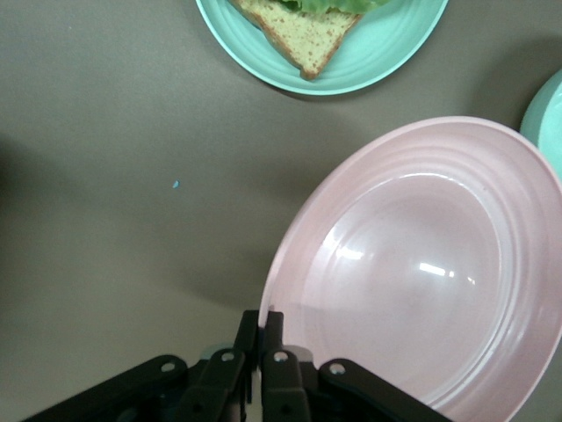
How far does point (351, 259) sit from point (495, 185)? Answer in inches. The distance is about 3 in.
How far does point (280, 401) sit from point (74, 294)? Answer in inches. The distance is about 13 in.
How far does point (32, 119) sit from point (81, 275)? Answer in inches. The distance is about 6 in.
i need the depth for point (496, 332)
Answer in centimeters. Depth: 19 cm.
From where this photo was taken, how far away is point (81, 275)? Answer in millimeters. It's 329 mm away.
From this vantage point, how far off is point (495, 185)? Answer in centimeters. It's about 17 cm away.
